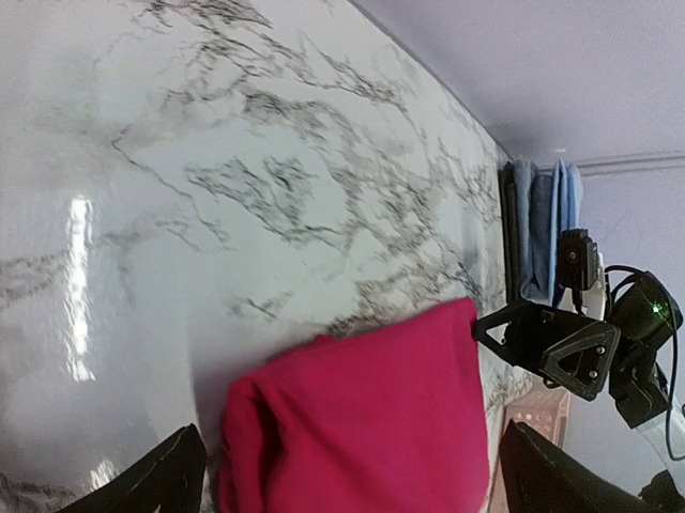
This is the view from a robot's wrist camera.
- What's the depth of the light blue shirt at (535, 231) in this frame? (in millimetres) Digits only.
= 479
- What's nearer the camera in this picture, the spot at pixel (365, 452) or the spot at pixel (544, 251)?
= spot at pixel (365, 452)
- How far back from the lens is the spot at pixel (483, 148)? (in millimetres) Digits only.
= 438
- how much further is the spot at pixel (578, 301) than the spot at pixel (578, 477) from the cam
(in millimetres) Digits only.
= 240
- Find the distance between the spot at pixel (660, 229) and the camera. (in millimetres) Digits only.
= 560
